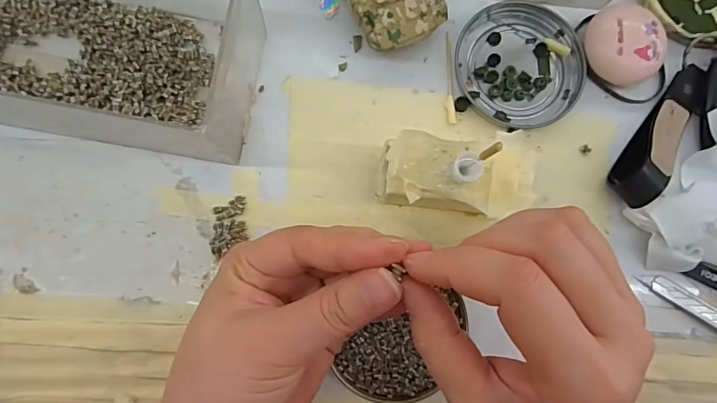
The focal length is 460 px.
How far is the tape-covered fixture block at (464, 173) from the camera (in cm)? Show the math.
Edge pixels: (380, 167), (533, 183)
True span: about 8.4 cm
Span in pixels = sqrt((533 - 380)^2 + (183 - 167)^2) = 154 px
Distance from the camera = focal length * true span / span in pixels = 460 * 8.4 / 154 = 25.1 cm
